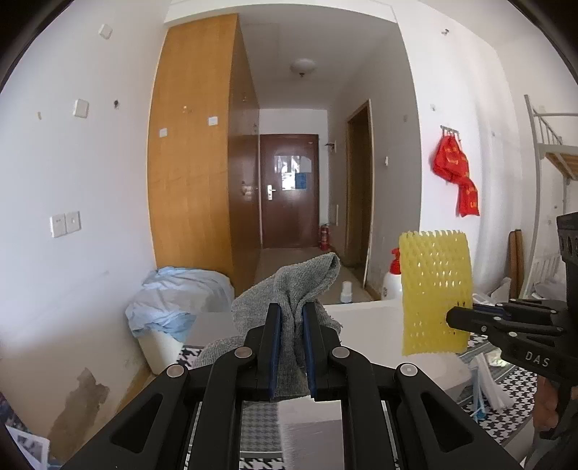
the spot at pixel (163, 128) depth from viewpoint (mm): 1128
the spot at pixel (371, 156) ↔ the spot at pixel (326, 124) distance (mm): 1985
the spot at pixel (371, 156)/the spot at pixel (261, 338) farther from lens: spot at pixel (371, 156)
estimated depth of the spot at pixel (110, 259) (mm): 870
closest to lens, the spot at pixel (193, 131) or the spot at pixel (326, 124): spot at pixel (193, 131)
